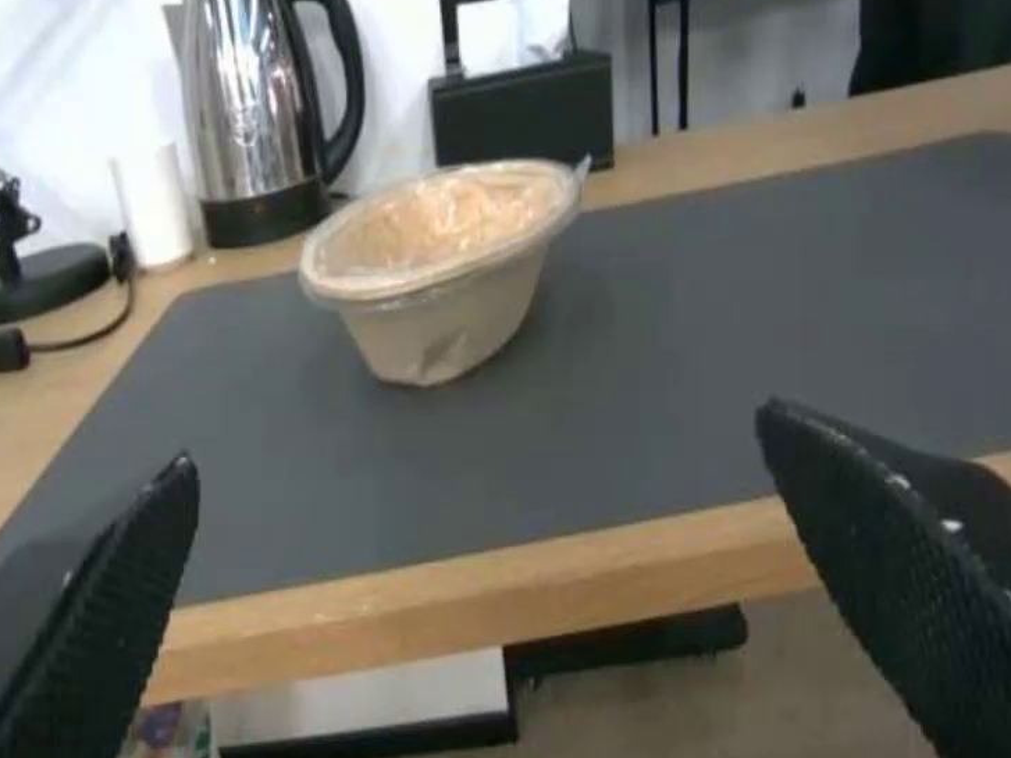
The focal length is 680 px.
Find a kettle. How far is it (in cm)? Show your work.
Location: (266, 162)
Opposite edges: (183, 103), (362, 77)
Span in the image = sqrt((362 - 183)^2 + (103 - 77)^2) = 181 px
Actual span: about 19.9 cm
Depth = focal length * actual span / span in the image = 680 * 19.9 / 181 = 74.8 cm
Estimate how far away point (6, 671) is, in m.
0.071
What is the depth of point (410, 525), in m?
0.273
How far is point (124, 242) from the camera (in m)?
0.765
